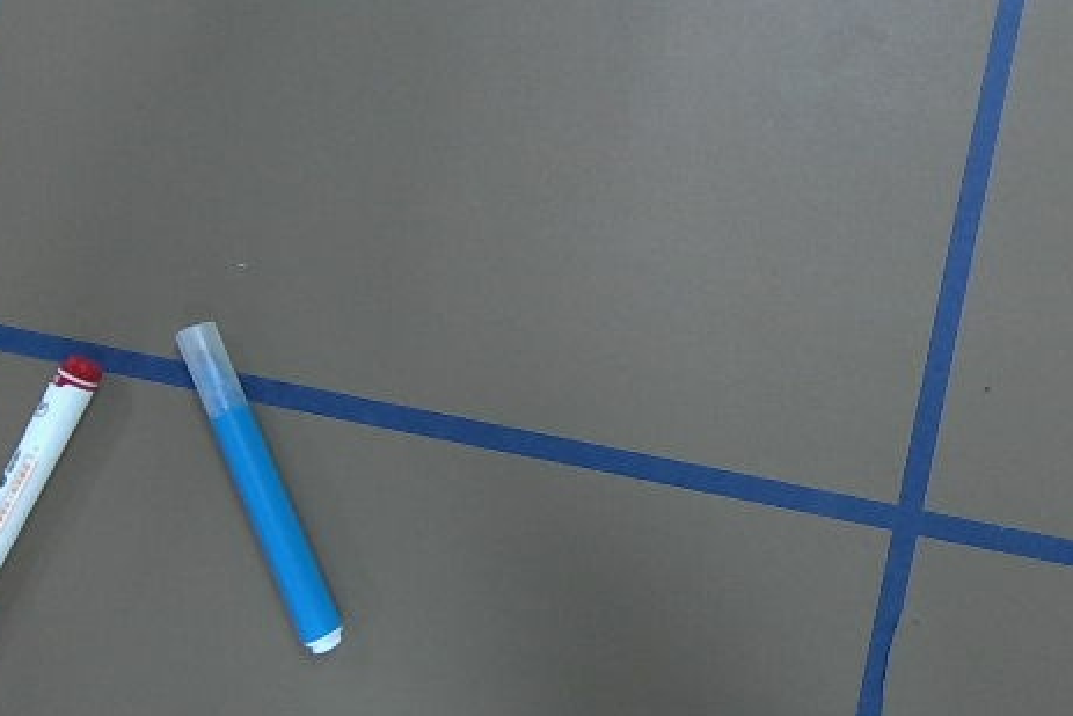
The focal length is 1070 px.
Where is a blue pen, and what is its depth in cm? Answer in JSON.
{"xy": [253, 469], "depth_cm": 40.5}
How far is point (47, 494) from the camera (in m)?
0.416
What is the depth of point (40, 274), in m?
0.419
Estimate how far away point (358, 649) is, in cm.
41.6
